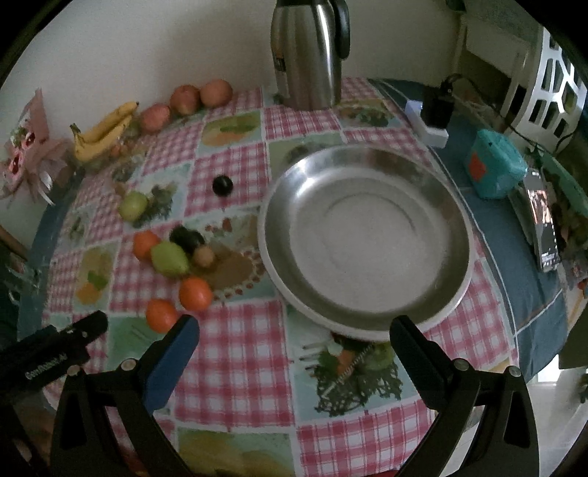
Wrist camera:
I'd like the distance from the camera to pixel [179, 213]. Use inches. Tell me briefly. Its depth is about 11.1 inches.
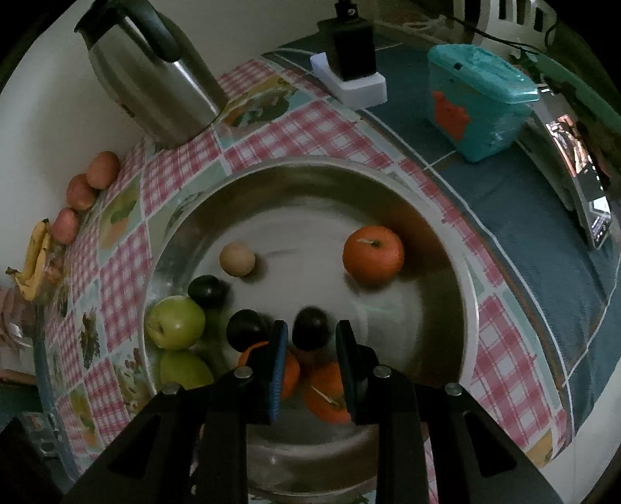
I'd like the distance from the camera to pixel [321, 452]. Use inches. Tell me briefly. Its depth is about 4.8 inches.
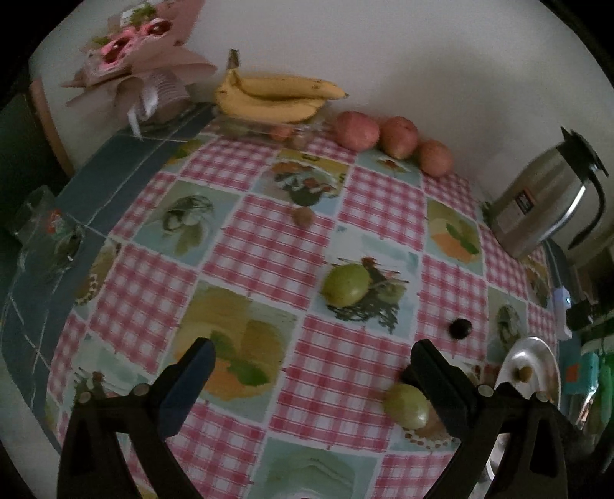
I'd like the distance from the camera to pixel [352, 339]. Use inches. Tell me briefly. Its depth is about 9.1 inches.
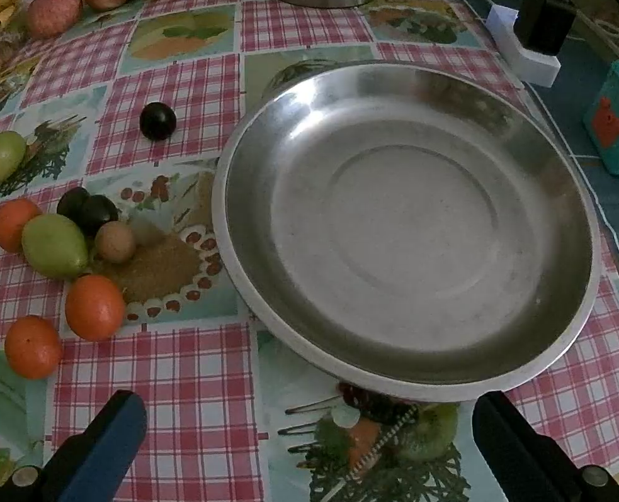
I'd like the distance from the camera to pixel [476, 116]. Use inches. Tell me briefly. Its depth is about 10.1 inches.
